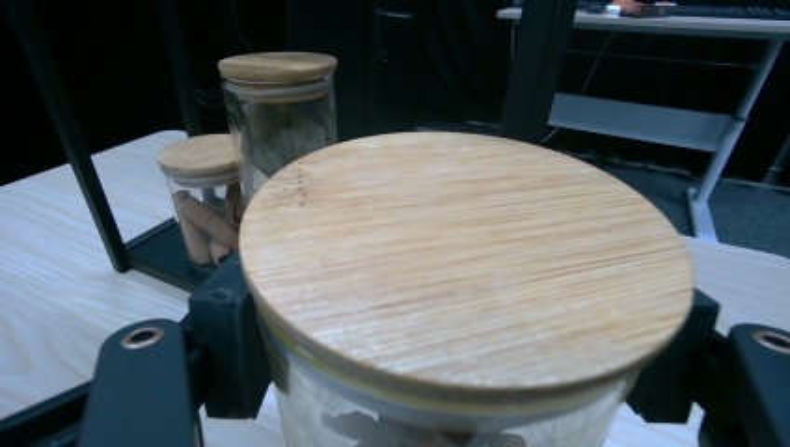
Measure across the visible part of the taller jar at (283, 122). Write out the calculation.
Actual size ≈ 6.3 cm
Edges: (229, 131), (334, 114)
Apparent size = √((334 − 229)² + (131 − 114)²) = 106 px
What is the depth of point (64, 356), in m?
0.261
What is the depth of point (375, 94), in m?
1.675
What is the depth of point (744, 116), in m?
1.484
